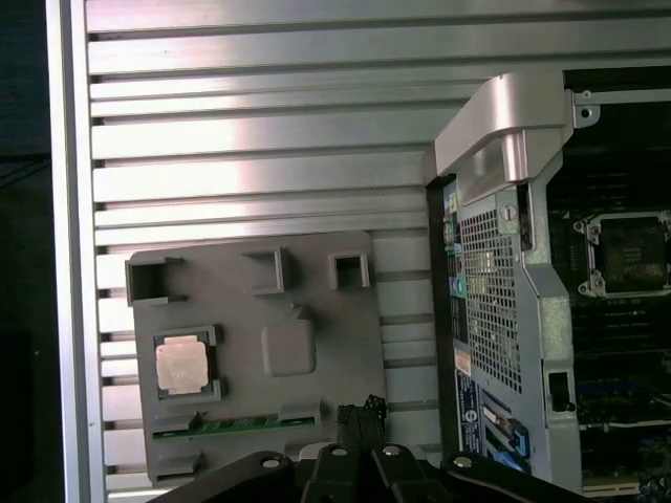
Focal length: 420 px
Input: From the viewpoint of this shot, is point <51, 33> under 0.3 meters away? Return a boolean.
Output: false
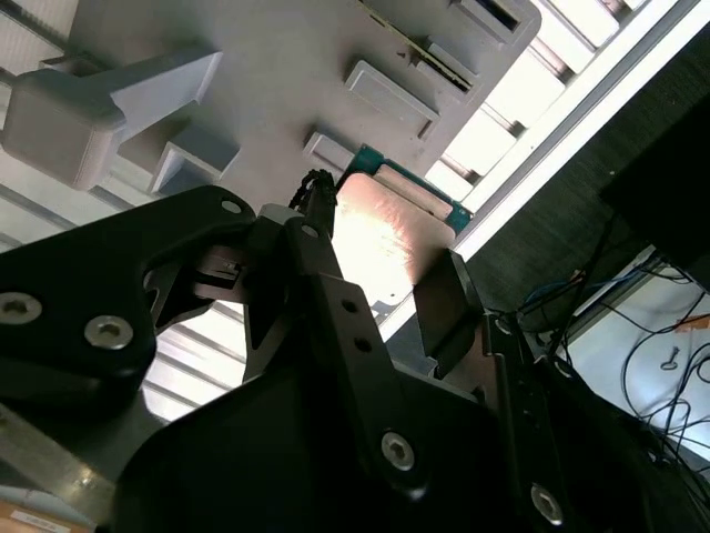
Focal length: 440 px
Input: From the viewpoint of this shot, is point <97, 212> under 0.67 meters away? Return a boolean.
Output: true
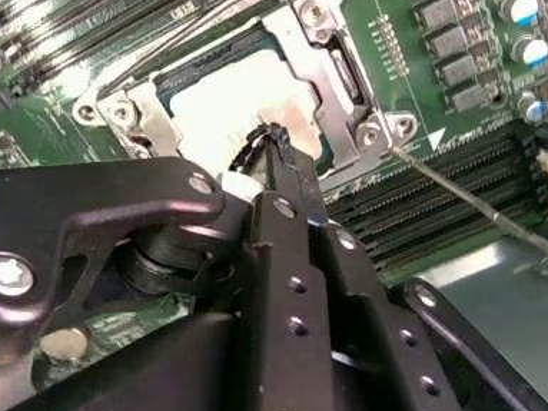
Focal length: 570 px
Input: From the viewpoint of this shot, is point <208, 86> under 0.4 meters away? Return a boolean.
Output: true
